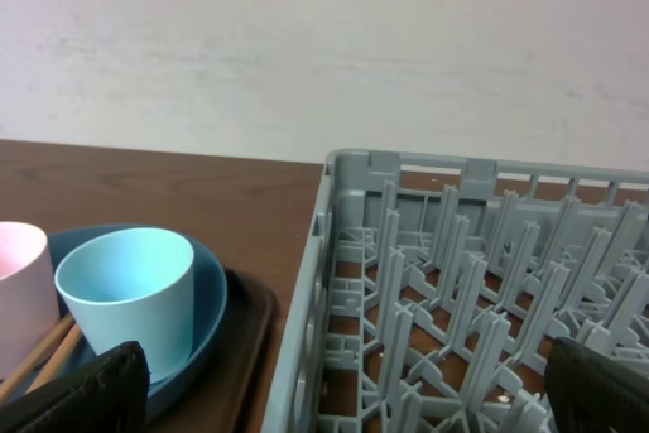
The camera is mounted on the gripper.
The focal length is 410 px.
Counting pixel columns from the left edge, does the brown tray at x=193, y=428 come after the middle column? No
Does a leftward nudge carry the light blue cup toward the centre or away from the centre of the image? Away from the centre
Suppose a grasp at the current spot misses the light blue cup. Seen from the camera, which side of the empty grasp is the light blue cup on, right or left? Left
